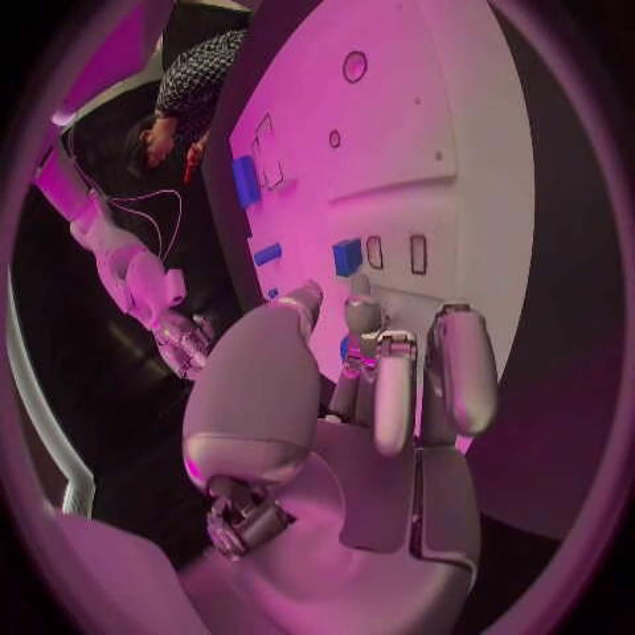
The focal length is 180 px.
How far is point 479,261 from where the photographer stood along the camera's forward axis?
0.088m

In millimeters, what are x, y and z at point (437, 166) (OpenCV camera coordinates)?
(72, -74, 81)

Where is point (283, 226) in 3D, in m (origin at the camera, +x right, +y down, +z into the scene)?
(-0.048, -0.096, 0.223)

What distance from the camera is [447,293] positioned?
10.8 centimetres

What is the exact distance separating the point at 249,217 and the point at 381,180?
25.6cm

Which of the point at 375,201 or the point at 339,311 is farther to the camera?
the point at 339,311

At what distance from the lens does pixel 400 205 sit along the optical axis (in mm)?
113

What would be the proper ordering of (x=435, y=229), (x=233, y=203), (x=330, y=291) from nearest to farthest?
(x=435, y=229)
(x=330, y=291)
(x=233, y=203)

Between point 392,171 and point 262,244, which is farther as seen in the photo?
point 262,244

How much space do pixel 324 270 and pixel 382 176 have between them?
0.106 meters

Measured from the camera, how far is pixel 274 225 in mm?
236

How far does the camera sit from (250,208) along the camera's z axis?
275 mm

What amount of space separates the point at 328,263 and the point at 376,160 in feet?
0.325

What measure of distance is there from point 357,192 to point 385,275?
5.9 cm

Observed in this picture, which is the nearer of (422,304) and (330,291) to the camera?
(422,304)

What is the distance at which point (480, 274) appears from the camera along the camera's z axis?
9.0 centimetres

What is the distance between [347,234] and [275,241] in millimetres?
129

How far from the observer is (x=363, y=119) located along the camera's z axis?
99 millimetres

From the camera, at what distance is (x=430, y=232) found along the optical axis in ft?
0.340

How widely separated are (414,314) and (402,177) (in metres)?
0.087

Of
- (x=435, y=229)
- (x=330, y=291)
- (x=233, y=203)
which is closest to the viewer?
(x=435, y=229)

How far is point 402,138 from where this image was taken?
0.287 feet

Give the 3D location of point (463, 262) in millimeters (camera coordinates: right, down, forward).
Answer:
(97, -30, 97)
